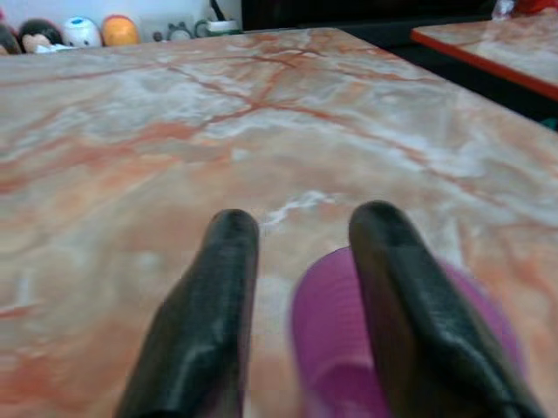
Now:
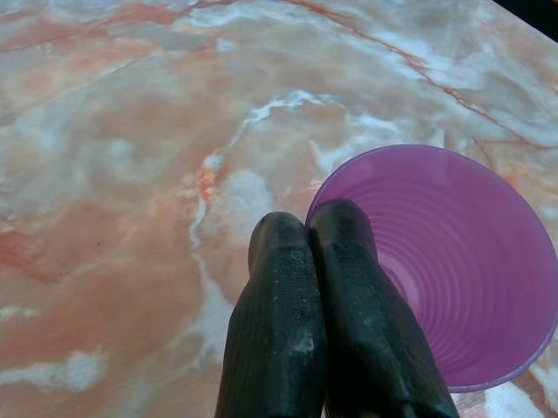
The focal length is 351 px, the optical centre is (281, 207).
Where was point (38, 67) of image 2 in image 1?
[72, 187]
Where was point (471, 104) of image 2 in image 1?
[475, 191]
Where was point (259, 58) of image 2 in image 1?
[271, 164]
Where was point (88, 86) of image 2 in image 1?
[116, 202]
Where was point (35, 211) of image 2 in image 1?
[65, 332]
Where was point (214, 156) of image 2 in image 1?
hidden
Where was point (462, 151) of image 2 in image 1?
[476, 240]
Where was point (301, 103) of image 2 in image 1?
[315, 203]
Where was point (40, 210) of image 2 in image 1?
[70, 331]
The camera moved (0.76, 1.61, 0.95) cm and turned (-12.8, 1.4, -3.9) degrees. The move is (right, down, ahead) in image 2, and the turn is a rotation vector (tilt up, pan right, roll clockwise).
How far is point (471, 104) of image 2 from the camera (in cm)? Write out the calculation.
In image 1: (475, 191)
Lens distortion: small
With the camera's turn undone = (475, 191) rotated by (12.8, -1.4, 3.9) degrees = (473, 125)
Disparity in y = 125 - 104 = 21 px
Pixels from centre = 125 - 207 = -82 px
Depth = (focal length * move down - pixels from centre * move ahead) / disparity = (351 * 1.61 - (-82) * 0.95) / 21 = (565.11 - (-77.9)) / 21 = 643.01 / 21 = 30.6 cm
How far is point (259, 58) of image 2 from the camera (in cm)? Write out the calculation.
In image 1: (271, 164)
Lens distortion: small
With the camera's turn undone = (271, 164) rotated by (12.8, -1.4, 3.9) degrees = (267, 80)
Disparity in y = 80 - 58 = 22 px
Pixels from centre = 80 - 207 = -127 px
Depth = (focal length * move down - pixels from centre * move ahead) / disparity = (351 * 1.61 - (-127) * 0.95) / 22 = (565.11 - (-120.65)) / 22 = 685.76 / 22 = 31.2 cm
